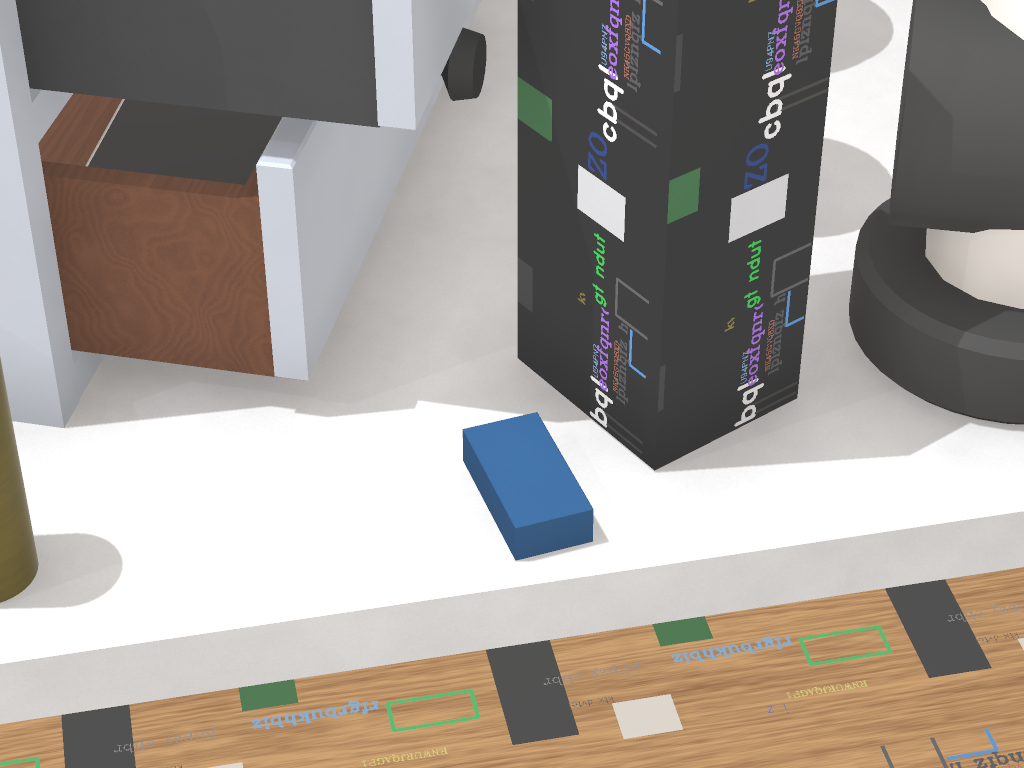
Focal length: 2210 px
The block at [527, 486] or the spot at [770, 632]: which one is farther away from the camera?
spot at [770, 632]
Tell me how far into the scene the spot at [299, 161] sits, measured from the camera. [cm] Digits only.
70.7
In this picture, how far from the camera is the spot at [530, 367]? [cm] Digits only.
78.4
What's the z-distance of the spot at [231, 216] from the camera? [cm] Digits only.
72.0
